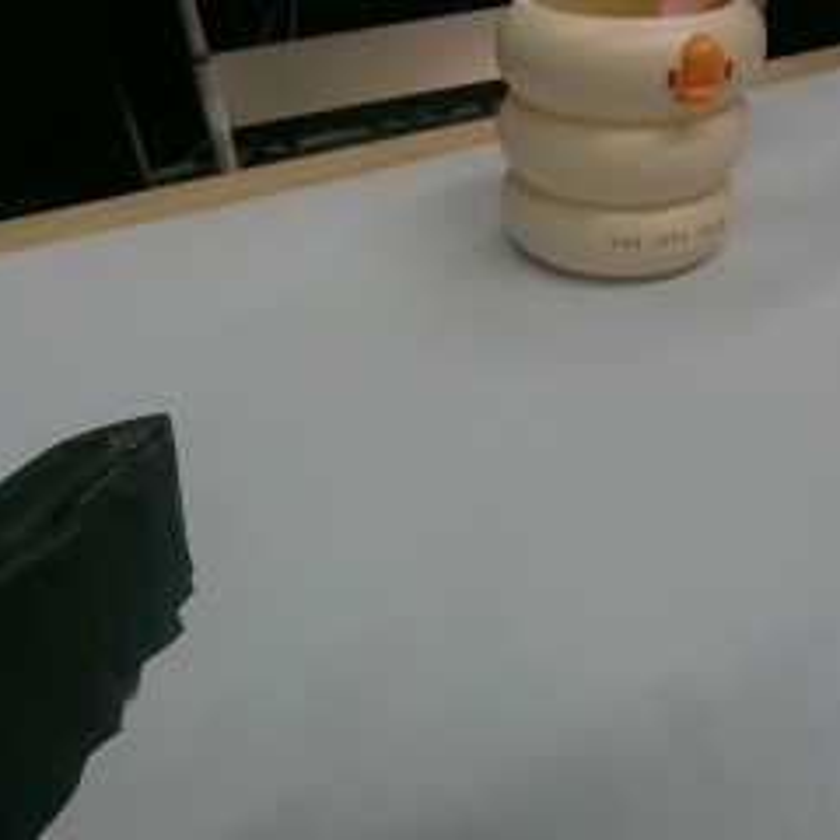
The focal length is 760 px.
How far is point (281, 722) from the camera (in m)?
0.174
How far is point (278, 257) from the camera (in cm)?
34.9
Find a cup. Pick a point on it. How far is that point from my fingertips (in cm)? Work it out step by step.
Where the fingertips would meet: pixel (551, 470), depth ~ 11.4 cm
Cup: pixel (631, 141), depth ~ 27.6 cm
Ahead = object depth - fingertip depth = 27.6 - 11.4 = 16.2 cm
Right of the fingertips ~ 4.3 cm
Down from the fingertips ~ -10.9 cm
Straight-line distance = sqrt(ahead**2 + right**2 + down**2) = sqrt(16.2**2 + 4.3**2 + (-10.9)**2) = 20.0 cm
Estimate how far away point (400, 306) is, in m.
0.311
